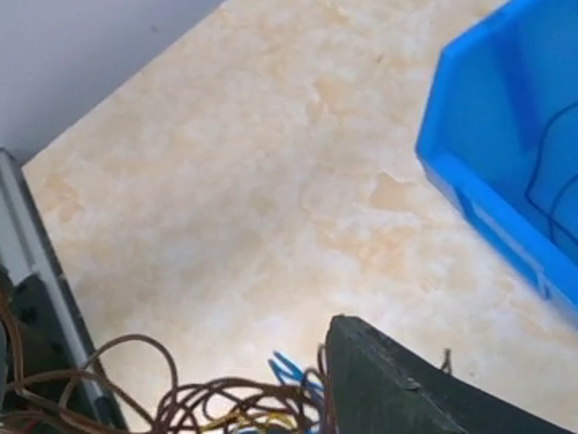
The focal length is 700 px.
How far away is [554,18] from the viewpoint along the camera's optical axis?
1.334 ft

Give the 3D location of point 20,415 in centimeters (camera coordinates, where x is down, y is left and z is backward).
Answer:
(14.6, 19.8, -49.0)

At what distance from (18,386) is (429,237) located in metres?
0.31

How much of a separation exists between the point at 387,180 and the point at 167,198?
0.19 m

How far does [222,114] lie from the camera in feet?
2.04

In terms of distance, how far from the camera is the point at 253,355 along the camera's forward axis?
0.47 meters

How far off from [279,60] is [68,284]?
0.27m

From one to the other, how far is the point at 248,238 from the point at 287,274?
5.0 cm

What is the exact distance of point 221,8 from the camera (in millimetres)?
709

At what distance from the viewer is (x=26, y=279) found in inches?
23.10

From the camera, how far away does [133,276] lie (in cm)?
55.5

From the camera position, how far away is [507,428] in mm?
90

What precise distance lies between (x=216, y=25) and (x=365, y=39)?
17.4 cm

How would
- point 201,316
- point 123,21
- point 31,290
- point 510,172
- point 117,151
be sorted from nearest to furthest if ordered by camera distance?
point 510,172, point 201,316, point 31,290, point 117,151, point 123,21

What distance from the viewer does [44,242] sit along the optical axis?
0.62 metres

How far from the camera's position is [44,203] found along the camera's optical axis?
0.65m

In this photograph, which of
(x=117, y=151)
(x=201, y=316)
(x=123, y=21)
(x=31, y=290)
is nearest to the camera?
(x=201, y=316)

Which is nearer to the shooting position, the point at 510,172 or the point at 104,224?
the point at 510,172

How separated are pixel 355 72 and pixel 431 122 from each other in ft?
0.58

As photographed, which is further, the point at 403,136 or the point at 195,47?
the point at 195,47

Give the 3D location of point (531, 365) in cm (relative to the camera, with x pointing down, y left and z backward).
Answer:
(8.0, -12.9, -39.8)

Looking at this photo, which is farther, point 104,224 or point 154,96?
point 154,96

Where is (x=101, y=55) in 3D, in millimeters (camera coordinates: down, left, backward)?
(-173, 203, -735)
